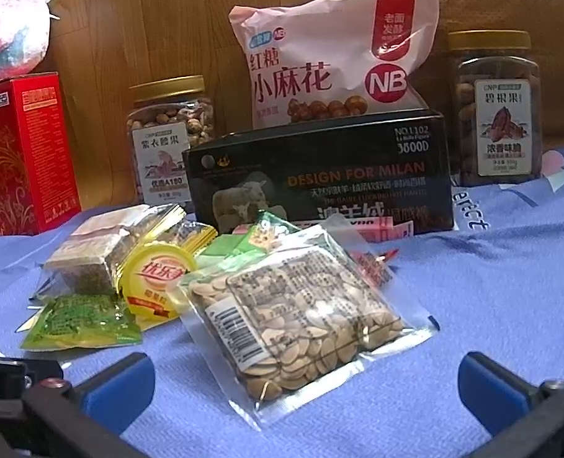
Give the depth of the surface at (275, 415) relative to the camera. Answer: 18.0 cm
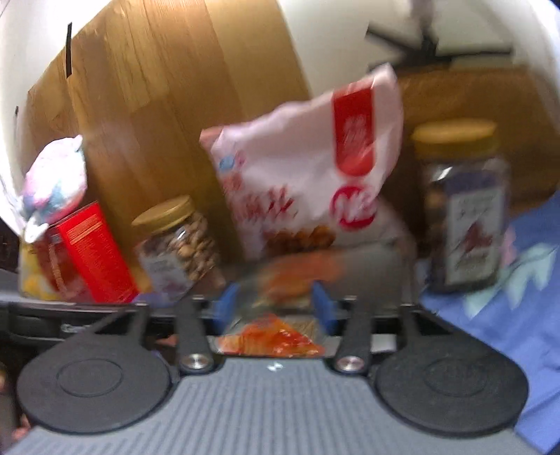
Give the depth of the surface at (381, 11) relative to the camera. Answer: 21.3 cm
